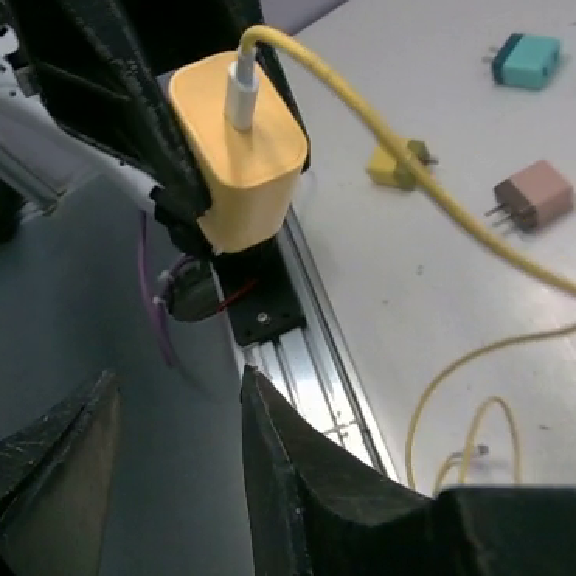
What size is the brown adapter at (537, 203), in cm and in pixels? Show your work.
Real span ≈ 5.0 cm
Edges: (518, 171), (550, 224)
Span in the image = √((550 − 518)² + (224 − 171)²) = 62 px
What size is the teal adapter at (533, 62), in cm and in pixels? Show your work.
Real span ≈ 5.8 cm
Edges: (493, 58), (559, 65)
Span in the image = √((559 − 493)² + (65 − 58)²) = 66 px
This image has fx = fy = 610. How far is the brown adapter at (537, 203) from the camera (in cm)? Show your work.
Distance from the camera = focal length × real span ÷ span in the image = 610 × 5.0 ÷ 62 = 49.2 cm
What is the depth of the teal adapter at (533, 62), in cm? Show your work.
Distance from the camera = focal length × real span ÷ span in the image = 610 × 5.8 ÷ 66 = 53.6 cm
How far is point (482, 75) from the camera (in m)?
0.59
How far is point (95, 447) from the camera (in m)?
0.12
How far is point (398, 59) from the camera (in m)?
0.65
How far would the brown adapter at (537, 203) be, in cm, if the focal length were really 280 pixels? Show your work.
Distance from the camera = focal length × real span ÷ span in the image = 280 × 5.0 ÷ 62 = 22.6 cm
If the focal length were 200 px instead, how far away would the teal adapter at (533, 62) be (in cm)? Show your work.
Distance from the camera = focal length × real span ÷ span in the image = 200 × 5.8 ÷ 66 = 17.6 cm
